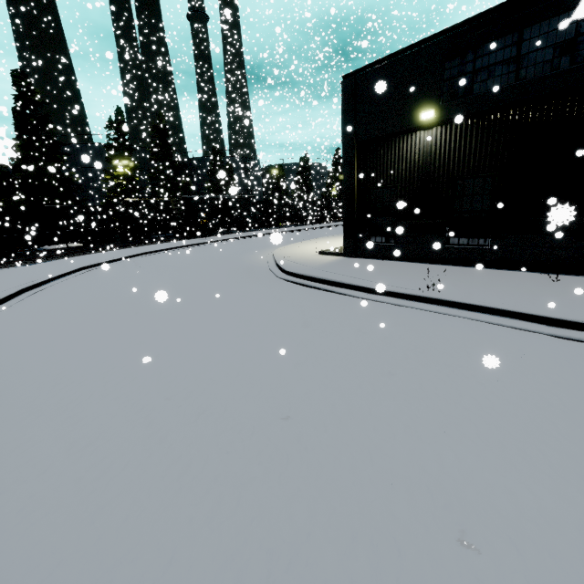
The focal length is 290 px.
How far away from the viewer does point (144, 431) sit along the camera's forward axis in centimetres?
378

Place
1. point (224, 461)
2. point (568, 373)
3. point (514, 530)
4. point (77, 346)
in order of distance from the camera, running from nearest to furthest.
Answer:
point (514, 530)
point (224, 461)
point (568, 373)
point (77, 346)

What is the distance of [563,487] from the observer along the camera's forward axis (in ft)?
8.90

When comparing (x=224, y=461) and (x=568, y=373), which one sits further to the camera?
(x=568, y=373)

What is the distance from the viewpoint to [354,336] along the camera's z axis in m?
6.22

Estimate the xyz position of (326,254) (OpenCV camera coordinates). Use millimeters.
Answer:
(1848, -2046, 15773)

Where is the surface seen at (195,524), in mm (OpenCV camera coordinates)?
(-856, 2064, 2596)

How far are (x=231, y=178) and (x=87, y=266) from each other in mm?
40021

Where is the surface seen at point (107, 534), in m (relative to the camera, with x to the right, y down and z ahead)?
(-1.62, 2.12, 2.56)

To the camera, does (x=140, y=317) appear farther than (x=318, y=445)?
Yes

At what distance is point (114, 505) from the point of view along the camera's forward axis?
2.82 metres

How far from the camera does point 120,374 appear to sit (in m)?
5.23

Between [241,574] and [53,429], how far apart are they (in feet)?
10.9

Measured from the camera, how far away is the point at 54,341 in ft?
22.7

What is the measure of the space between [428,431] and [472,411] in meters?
0.75

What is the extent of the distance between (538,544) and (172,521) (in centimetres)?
303

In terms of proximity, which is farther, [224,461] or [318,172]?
[318,172]

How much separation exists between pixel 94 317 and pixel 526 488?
998cm

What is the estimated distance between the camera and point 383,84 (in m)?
2.96

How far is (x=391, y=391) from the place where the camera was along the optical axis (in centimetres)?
429

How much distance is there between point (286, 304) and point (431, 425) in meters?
5.55

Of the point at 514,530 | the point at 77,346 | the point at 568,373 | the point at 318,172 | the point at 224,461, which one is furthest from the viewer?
the point at 318,172

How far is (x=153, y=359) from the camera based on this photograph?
5.71 m
